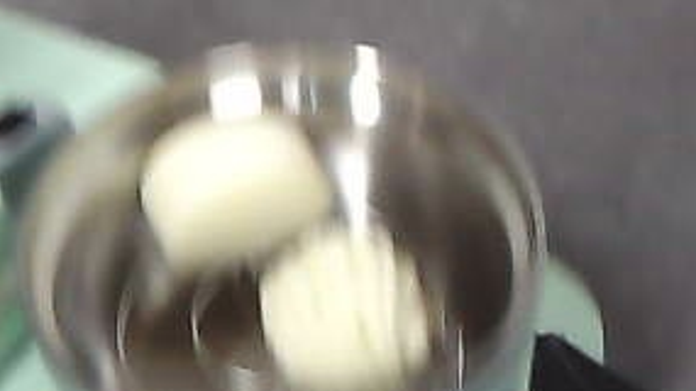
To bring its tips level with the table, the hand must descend 11.0 inches.
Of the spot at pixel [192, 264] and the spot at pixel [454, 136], the spot at pixel [454, 136] is higher.
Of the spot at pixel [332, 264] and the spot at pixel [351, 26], the spot at pixel [332, 264] is higher.
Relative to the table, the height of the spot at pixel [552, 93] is 0.0 inches.
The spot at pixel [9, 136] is 4.9 inches above the table.
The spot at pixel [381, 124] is 5.1 inches above the table.
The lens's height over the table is 15.1 inches.
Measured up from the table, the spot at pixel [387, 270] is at 4.7 inches.
